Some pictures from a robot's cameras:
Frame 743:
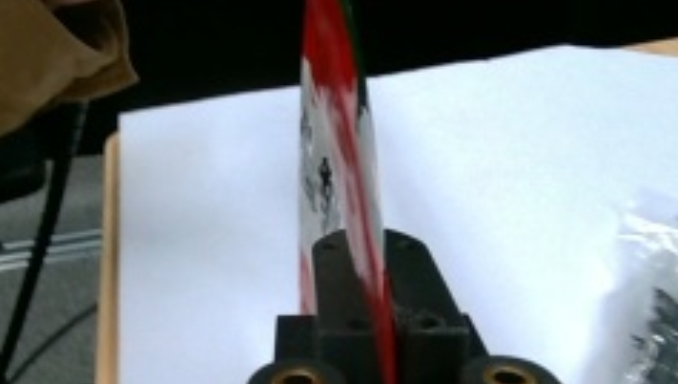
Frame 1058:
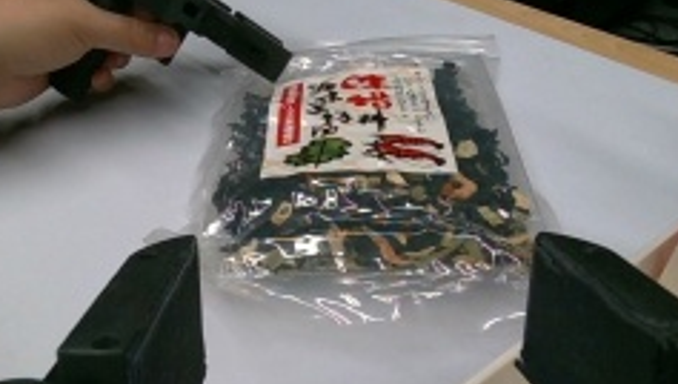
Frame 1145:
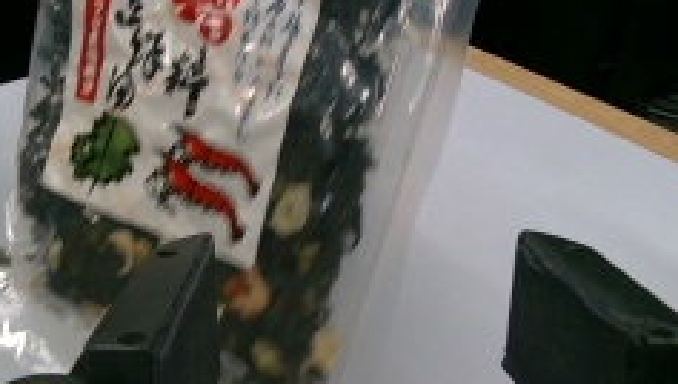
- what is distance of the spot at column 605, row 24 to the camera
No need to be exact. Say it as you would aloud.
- one hundred fifty-four centimetres
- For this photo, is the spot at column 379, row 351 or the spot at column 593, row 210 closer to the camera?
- the spot at column 379, row 351
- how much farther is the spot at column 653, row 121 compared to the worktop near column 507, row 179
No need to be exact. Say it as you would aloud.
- one hundred thirty-nine centimetres
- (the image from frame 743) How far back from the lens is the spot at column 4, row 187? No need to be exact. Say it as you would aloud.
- forty-two centimetres
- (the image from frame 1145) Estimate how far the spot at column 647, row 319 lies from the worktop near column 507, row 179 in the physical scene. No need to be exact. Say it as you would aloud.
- thirty-six centimetres
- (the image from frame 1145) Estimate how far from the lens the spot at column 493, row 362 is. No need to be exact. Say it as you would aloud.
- thirty centimetres
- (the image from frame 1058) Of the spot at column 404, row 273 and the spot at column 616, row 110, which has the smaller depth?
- the spot at column 404, row 273
